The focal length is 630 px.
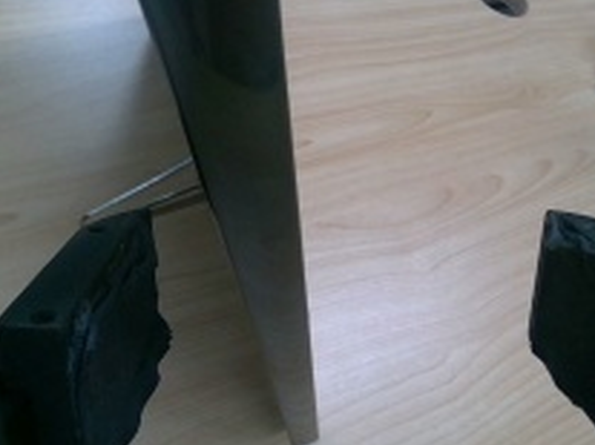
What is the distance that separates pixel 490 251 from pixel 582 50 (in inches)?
9.78

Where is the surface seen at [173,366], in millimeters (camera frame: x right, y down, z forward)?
(-58, 68, 291)

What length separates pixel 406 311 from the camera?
341 mm

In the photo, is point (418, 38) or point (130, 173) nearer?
point (130, 173)

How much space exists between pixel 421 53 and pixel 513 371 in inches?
9.69

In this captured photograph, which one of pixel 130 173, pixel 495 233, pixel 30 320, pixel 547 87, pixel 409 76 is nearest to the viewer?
pixel 30 320

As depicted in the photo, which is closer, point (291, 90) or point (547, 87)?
point (291, 90)

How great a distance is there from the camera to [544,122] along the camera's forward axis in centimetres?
46.3

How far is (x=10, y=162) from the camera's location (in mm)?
327

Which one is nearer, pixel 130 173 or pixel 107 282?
pixel 107 282

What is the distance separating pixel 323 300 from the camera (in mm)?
331

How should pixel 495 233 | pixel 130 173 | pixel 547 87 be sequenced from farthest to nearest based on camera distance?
pixel 547 87, pixel 495 233, pixel 130 173

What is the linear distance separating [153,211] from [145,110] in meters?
0.071

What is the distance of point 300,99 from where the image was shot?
0.410 metres

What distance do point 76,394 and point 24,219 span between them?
10.49 inches

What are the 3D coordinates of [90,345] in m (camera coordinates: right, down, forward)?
(-0.025, 0.015, 0.075)

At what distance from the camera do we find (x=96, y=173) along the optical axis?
338mm

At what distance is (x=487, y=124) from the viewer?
443mm

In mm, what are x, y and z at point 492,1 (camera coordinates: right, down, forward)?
(164, -186, 534)

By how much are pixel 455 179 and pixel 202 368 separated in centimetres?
20.9

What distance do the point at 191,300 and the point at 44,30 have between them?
20.2 cm

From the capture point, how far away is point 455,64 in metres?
0.473

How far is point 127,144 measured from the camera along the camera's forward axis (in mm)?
354
